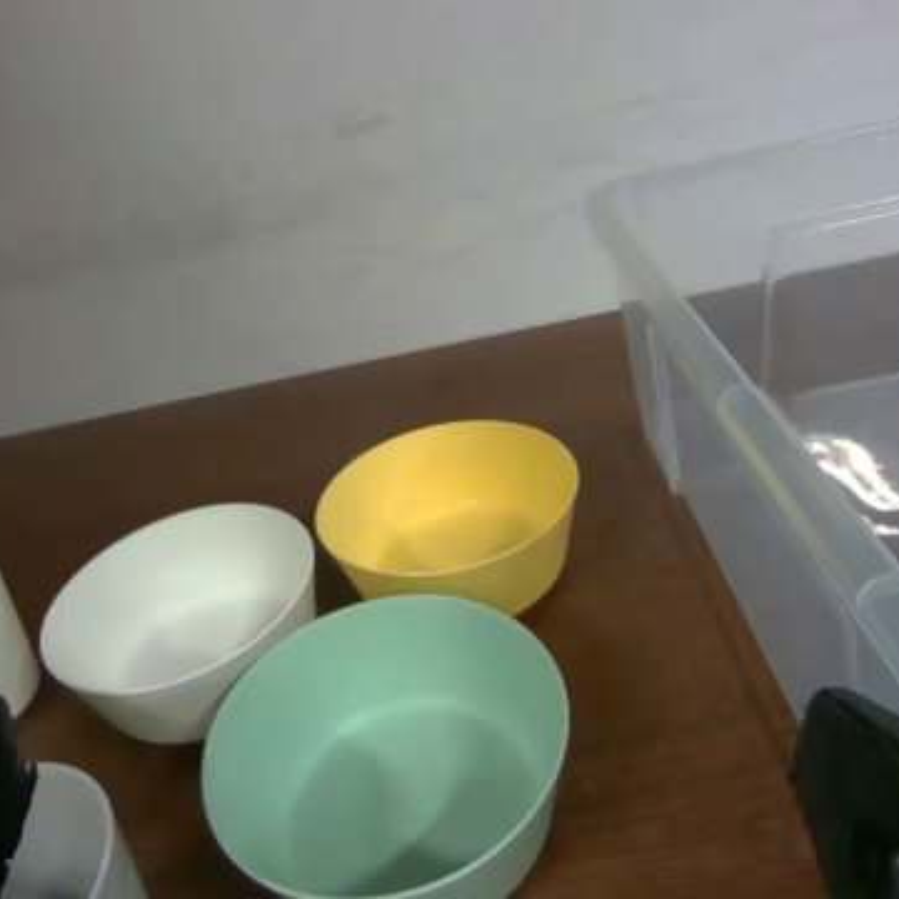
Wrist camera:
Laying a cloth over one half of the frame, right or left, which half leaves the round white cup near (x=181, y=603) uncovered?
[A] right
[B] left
A

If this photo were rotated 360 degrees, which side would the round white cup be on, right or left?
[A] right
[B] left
B

